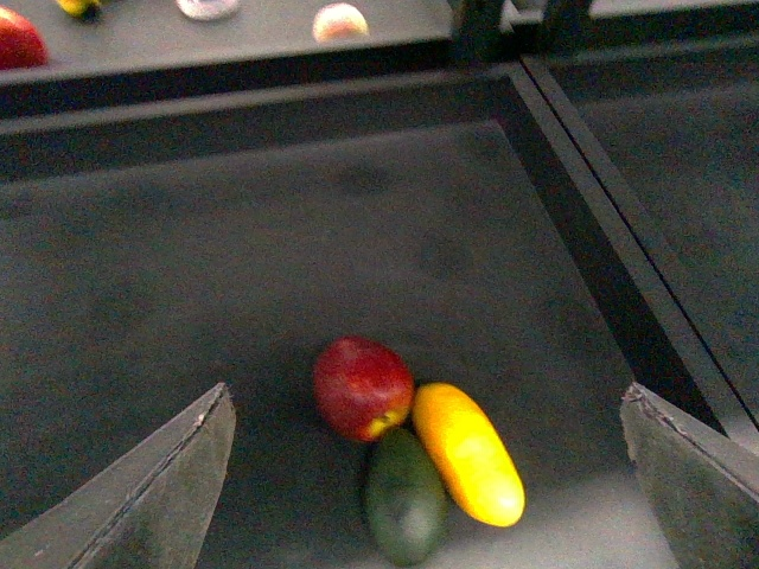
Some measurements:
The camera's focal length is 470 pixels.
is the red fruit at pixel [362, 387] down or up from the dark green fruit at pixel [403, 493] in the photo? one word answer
up
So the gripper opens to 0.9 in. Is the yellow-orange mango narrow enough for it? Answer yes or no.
No.
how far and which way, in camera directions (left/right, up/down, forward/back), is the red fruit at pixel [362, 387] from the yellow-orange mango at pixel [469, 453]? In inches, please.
left by 3.2, up by 1.8 and forward by 0.7
